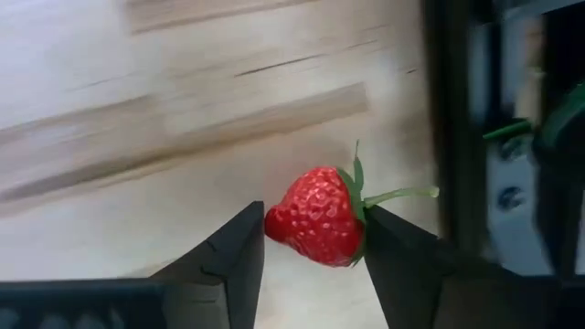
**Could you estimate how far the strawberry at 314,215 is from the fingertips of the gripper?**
14 millimeters

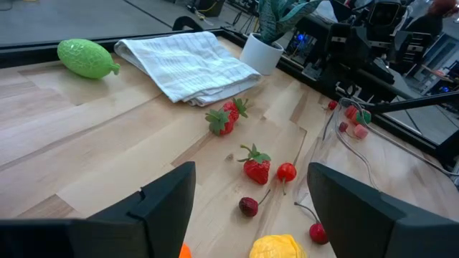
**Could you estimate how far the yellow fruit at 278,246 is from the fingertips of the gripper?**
135 millimeters

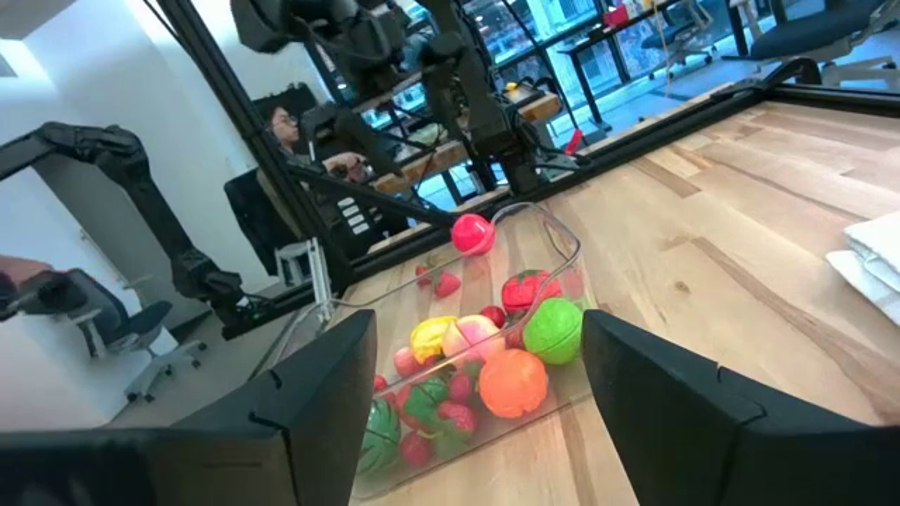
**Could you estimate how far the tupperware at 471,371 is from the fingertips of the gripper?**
207 millimeters

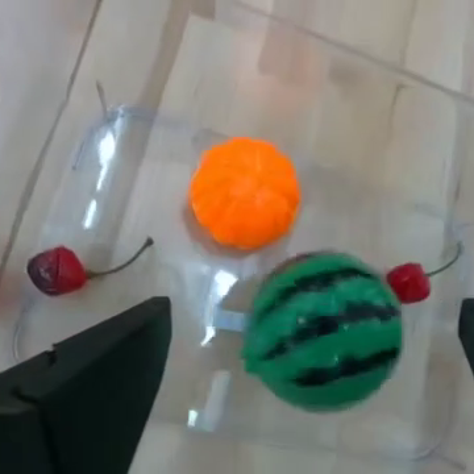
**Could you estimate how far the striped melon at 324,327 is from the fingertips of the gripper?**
55 millimeters

